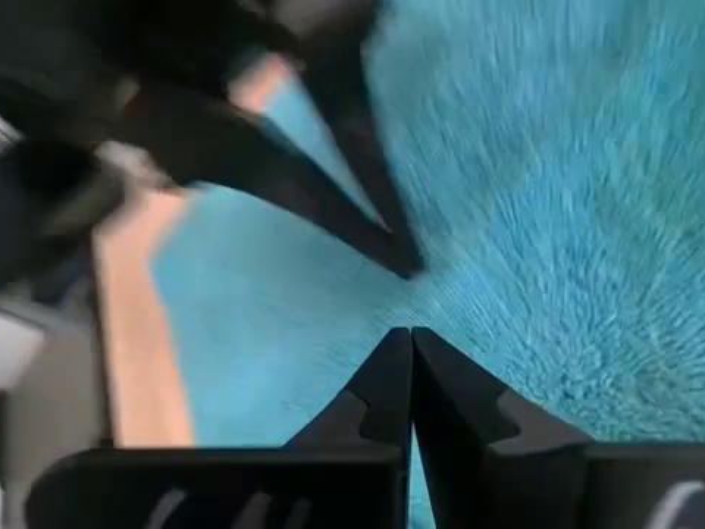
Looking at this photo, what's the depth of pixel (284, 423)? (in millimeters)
202 millimetres.
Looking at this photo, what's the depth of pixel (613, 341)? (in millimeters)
123 millimetres.
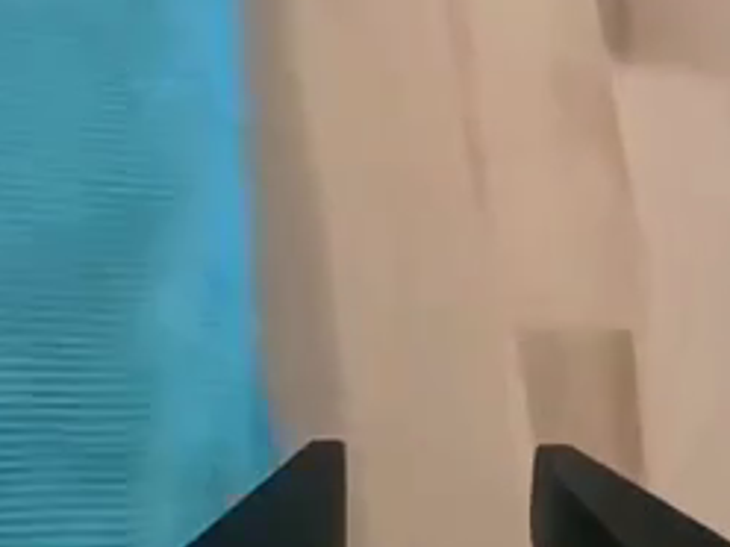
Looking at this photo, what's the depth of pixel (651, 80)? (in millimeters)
244 millimetres.
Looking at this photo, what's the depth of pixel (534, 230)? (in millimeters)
212 millimetres.
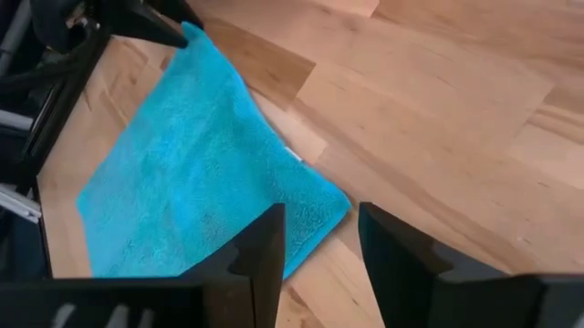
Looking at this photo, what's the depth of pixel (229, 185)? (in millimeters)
245 millimetres.
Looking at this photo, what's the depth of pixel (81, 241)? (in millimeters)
376 millimetres.
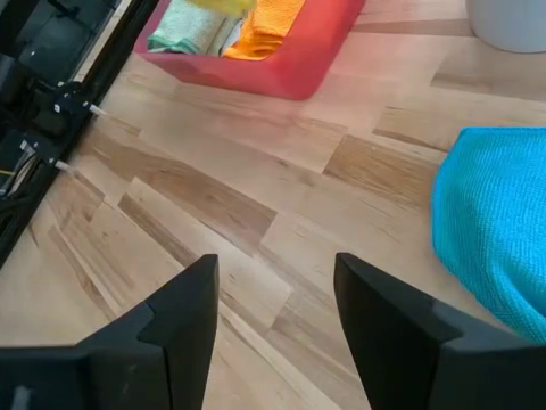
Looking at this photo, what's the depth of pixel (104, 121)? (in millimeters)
572 millimetres.
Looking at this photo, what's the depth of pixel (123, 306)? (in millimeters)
376 millimetres.
